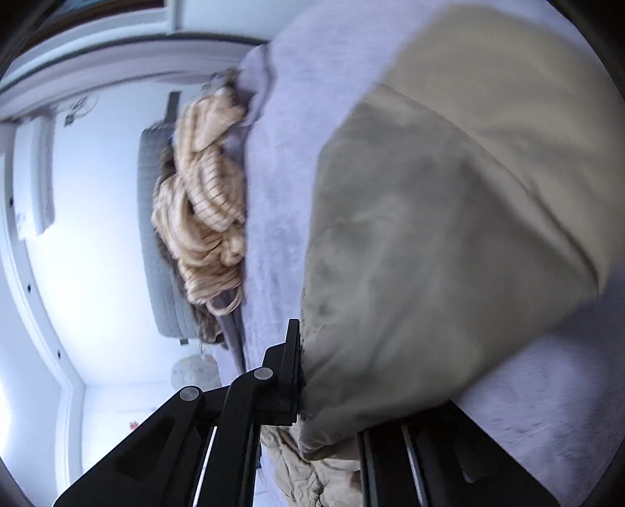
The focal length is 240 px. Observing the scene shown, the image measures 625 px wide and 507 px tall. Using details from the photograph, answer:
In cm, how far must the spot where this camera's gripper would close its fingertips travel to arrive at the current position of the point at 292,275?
18.6

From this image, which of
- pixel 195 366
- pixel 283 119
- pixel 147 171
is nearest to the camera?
pixel 283 119

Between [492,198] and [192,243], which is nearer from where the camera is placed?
[492,198]

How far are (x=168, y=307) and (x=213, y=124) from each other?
1610mm

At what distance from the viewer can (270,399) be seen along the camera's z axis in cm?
7.0

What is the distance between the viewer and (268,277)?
39.3 centimetres

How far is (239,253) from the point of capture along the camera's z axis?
0.583m

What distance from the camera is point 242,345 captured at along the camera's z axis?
0.739 m

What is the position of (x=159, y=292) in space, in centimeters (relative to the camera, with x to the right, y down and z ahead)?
(-109.3, 19.7, 155.2)

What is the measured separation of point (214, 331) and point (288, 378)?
64.4 cm

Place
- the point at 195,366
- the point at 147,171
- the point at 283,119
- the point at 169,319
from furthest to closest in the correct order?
the point at 195,366 → the point at 169,319 → the point at 147,171 → the point at 283,119

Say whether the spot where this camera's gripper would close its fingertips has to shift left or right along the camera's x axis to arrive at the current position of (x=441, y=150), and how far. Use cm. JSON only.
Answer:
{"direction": "right", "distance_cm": 6.7}

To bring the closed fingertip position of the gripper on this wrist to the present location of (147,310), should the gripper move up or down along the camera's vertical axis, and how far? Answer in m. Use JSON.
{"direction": "down", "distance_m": 0.340}

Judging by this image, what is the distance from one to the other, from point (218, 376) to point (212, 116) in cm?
243.0

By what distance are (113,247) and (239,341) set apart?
145.9 centimetres

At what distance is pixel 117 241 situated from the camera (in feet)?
4.556

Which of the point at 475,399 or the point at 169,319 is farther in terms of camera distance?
the point at 169,319

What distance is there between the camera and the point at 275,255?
1.172 feet

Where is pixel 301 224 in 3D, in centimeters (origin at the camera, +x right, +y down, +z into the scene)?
(-0.6, -4.8, 27.3)

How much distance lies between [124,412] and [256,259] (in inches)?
110.41

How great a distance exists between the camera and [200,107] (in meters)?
0.399

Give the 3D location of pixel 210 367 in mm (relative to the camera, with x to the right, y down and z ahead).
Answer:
(-1009, 1065, 2238)

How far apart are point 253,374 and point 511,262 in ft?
0.367

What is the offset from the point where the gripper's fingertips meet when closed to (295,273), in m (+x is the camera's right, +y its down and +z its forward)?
(-0.014, -0.028, 0.174)

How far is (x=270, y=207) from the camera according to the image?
0.358m

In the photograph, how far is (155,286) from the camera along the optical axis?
152.8 centimetres

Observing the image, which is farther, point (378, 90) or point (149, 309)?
point (149, 309)
